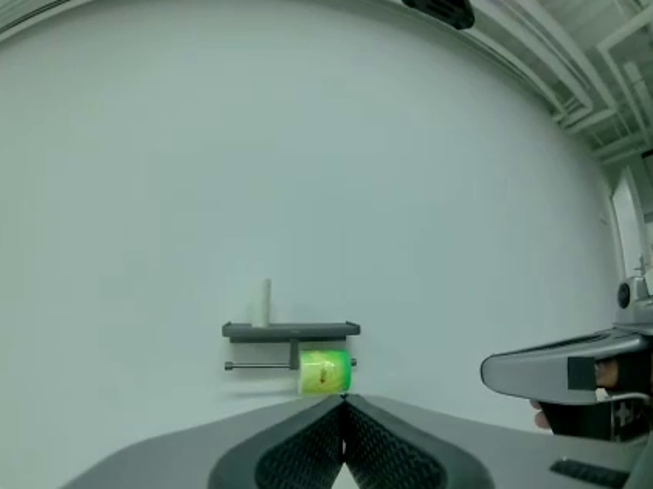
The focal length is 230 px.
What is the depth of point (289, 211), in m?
0.581
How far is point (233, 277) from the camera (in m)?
0.519
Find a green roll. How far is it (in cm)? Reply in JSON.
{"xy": [323, 371], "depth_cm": 44.9}
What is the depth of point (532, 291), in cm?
88.7
